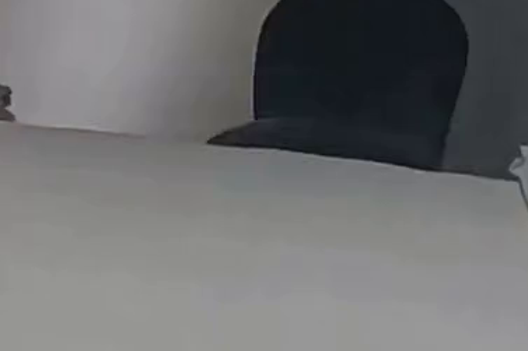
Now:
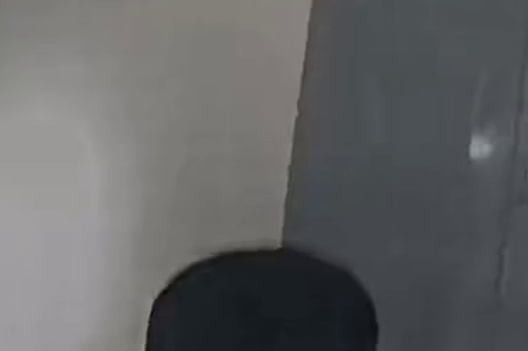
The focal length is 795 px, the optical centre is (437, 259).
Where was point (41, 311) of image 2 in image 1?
[137, 59]
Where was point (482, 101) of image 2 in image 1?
out of view
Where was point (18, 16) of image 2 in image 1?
out of view
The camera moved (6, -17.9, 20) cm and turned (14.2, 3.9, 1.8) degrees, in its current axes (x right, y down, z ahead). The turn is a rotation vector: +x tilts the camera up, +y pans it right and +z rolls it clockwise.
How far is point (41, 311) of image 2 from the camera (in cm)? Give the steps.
Match in image 1: (137, 59)
Lens distortion: too large to triangulate
Depth by eye ~ 234.4 cm
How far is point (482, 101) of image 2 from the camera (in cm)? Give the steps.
Match in image 1: out of view, so can't triangulate
Depth by eye ~ 251.4 cm
